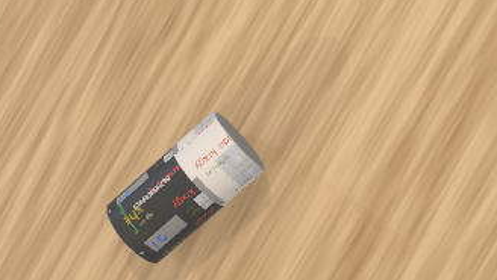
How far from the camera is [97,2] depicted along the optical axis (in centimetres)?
31.1

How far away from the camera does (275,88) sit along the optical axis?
28.9 centimetres

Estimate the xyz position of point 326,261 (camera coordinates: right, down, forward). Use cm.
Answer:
(3.3, 5.1, 27.9)

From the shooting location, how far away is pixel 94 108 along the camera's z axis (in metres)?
0.307

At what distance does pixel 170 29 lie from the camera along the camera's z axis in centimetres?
30.2

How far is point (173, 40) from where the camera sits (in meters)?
0.301

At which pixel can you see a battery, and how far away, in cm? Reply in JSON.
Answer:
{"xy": [183, 188], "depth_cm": 26.1}

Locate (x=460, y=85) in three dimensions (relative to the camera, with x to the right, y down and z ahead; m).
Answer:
(0.088, -0.023, 0.272)

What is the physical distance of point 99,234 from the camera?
0.991ft

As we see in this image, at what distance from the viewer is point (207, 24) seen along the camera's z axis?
298 millimetres

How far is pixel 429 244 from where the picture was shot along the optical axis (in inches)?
10.64
